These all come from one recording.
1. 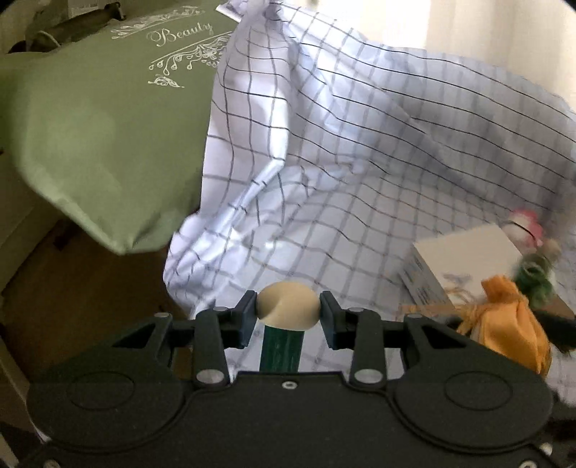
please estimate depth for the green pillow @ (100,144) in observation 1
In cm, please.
~18.5 centimetres
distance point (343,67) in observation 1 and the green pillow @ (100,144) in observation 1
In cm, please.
~37.9 centimetres
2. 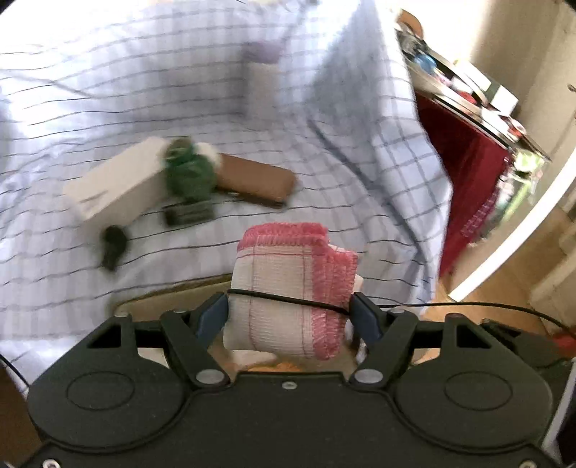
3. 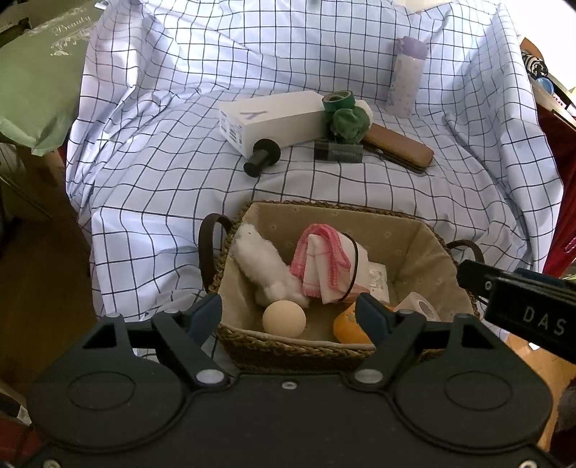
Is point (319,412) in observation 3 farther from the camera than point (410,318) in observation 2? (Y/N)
N
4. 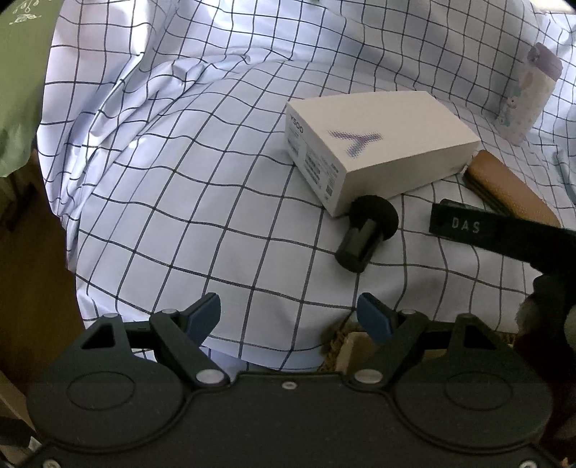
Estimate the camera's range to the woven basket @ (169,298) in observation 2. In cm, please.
~26.8 centimetres
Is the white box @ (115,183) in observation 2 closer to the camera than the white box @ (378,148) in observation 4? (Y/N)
N
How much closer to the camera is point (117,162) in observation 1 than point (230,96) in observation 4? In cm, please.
7.8 centimetres
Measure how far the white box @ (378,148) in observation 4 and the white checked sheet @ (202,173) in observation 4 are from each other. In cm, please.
~14.6 centimetres
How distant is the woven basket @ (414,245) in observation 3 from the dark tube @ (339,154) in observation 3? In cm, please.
~15.5 centimetres
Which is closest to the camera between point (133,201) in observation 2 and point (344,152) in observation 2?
point (133,201) in observation 2
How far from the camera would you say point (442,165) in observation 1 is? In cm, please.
~43.0 centimetres
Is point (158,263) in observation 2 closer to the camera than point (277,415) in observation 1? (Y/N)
N
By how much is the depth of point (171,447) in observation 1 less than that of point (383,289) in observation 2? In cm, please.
38.5 centimetres
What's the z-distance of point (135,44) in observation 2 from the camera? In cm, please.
~34.2 centimetres
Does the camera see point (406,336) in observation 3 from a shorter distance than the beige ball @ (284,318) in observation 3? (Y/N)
Y
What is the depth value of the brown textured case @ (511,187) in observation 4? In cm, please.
~22.0 centimetres
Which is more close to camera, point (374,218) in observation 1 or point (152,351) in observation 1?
point (152,351) in observation 1
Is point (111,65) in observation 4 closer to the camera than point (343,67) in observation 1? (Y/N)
Y
